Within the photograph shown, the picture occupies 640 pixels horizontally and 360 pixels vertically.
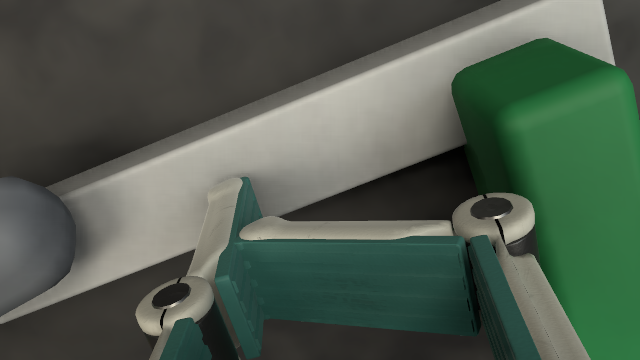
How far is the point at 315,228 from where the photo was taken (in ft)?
0.456

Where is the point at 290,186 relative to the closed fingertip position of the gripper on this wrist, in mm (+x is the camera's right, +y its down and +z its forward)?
(-4, -11, 15)

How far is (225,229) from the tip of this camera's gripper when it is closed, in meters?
0.028

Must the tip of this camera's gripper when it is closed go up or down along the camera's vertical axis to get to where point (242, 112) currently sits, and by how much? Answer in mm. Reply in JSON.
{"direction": "up", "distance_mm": 34}

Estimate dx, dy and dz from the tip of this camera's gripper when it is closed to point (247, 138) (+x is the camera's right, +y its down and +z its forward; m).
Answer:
(-0.016, -0.025, 0.008)

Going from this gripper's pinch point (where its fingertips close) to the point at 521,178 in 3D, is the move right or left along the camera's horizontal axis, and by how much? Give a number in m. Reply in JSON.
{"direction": "right", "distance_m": 0.054}

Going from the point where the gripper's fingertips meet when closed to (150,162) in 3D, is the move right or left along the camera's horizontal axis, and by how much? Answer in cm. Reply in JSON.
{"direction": "left", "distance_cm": 4.7}

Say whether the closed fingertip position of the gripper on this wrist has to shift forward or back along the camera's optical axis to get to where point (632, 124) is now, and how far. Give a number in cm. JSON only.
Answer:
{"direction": "back", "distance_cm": 3.4}

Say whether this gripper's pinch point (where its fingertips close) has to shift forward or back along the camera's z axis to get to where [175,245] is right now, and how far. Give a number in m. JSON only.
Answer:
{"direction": "forward", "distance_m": 0.021}

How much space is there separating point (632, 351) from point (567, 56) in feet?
0.275

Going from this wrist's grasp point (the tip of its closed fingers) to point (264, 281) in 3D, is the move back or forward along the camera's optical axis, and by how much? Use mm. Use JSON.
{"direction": "back", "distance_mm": 24}

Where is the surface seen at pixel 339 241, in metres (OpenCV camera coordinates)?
(0.004, 0.014, 0.132)

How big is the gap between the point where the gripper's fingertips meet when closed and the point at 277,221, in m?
0.025

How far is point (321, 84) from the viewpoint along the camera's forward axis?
18.2cm

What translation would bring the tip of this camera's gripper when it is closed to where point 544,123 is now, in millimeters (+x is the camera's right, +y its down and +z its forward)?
(58, -26, -36)

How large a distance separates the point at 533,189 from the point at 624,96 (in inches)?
1.15

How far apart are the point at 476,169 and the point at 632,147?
53 millimetres

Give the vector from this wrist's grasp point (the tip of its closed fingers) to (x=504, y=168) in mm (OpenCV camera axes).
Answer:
(51, -15, -27)

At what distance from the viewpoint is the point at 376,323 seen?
0.451 feet

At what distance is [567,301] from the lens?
157 mm
